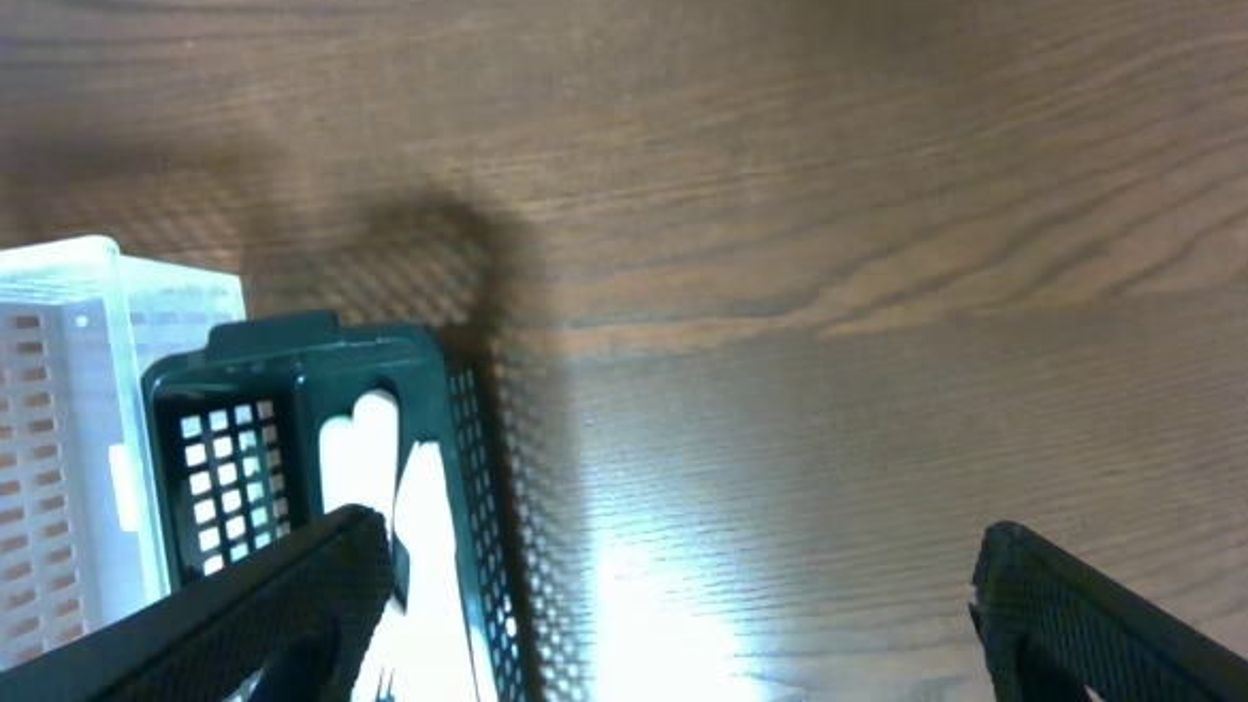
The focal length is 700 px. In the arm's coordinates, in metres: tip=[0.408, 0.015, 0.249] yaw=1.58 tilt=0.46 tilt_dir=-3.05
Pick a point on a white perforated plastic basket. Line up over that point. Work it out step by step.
White perforated plastic basket: at (65, 361)
Going straight down, the gripper lands at: (699, 396)
Gap right in the image ≈ -0.334 m
Gap up in the image ≈ 0.016 m
Image right, in the arm's axes = (cos(yaw), sin(yaw)) = (cos(1.58), sin(1.58)) = (-0.009, 1.000)
Image up, in the arm's axes = (-sin(yaw), cos(yaw)) = (-1.000, -0.009)
Move = gap right × image right + gap up × image up = -0.334 × (-0.009, 1.000) + 0.016 × (-1.000, -0.009) = (-0.013, -0.334) m
New position = tip + move = (0.408, 0.015) + (-0.013, -0.334) = (0.395, -0.319) m
Length of the move = √((-0.013)² + (-0.334)²) = 0.334 m
Lined up already (within 0.02 m)? 0.334 ≥ 0.02, so no
